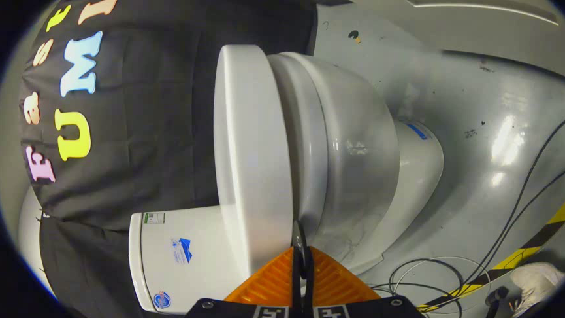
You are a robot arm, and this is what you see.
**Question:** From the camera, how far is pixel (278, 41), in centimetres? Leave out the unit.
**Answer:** 94.8

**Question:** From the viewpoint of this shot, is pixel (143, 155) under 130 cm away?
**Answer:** yes

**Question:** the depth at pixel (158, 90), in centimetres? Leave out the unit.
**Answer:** 85.0

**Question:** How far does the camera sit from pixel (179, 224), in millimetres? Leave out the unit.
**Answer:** 513

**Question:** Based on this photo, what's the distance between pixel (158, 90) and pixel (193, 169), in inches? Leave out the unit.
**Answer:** 20.9

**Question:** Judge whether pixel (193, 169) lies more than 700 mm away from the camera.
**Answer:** yes

